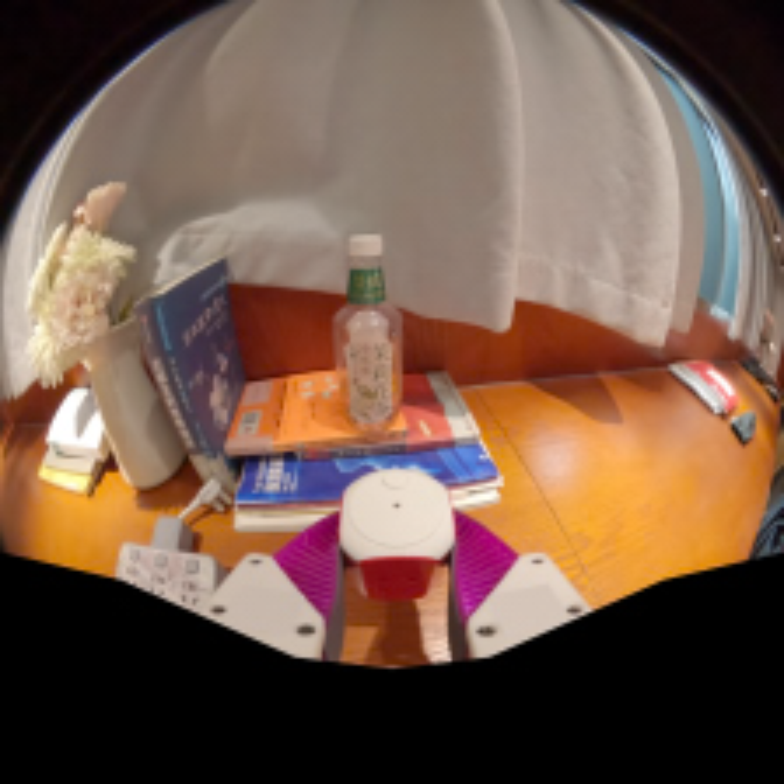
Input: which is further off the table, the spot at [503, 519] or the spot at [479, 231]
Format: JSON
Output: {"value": "spot at [479, 231]"}
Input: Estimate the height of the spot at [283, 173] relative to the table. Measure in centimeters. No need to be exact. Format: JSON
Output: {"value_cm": 34}
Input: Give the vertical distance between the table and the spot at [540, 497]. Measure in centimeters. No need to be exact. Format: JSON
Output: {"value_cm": 0}
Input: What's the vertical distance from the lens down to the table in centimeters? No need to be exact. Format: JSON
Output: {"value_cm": 28}
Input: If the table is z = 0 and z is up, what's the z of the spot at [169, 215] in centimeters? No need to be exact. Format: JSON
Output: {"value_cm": 32}
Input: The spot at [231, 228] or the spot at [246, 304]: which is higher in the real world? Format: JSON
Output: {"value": "spot at [231, 228]"}
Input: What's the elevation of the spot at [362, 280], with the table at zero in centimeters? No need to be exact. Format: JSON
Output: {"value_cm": 22}
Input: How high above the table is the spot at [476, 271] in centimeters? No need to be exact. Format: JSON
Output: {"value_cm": 22}
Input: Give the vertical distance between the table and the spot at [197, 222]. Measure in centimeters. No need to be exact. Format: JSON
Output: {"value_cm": 30}
